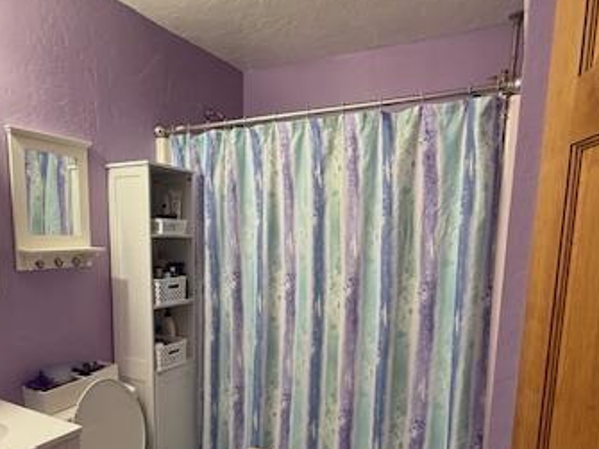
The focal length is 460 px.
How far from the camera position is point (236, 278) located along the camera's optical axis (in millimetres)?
2062

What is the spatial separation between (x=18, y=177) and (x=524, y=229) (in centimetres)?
161

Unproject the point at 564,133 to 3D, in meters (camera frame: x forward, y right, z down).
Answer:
(0.80, 0.42, -0.13)

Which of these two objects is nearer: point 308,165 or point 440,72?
point 308,165

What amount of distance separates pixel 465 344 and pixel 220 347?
108 centimetres

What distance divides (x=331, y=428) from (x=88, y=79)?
170 cm

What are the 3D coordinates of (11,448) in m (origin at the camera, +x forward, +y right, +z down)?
(1.08, -0.76, 0.59)

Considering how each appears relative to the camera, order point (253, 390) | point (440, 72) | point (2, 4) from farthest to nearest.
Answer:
point (440, 72) → point (253, 390) → point (2, 4)

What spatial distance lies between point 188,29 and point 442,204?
1.40 meters

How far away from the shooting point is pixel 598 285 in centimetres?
66

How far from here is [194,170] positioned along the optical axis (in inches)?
84.4

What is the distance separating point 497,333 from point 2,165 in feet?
5.55

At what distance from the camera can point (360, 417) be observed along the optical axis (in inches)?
70.0

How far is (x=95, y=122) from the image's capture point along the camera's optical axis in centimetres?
187

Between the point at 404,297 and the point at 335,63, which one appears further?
the point at 335,63

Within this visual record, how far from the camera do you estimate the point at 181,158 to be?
2183 mm

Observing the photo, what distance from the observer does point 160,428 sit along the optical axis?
1.88 m

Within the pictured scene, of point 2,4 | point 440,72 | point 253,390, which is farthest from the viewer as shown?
point 440,72

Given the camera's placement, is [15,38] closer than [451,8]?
Yes

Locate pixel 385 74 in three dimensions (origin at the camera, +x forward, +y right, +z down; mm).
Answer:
(2509, 414, -713)

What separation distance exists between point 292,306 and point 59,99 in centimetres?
119

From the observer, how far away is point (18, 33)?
5.34ft

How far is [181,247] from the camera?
2184mm
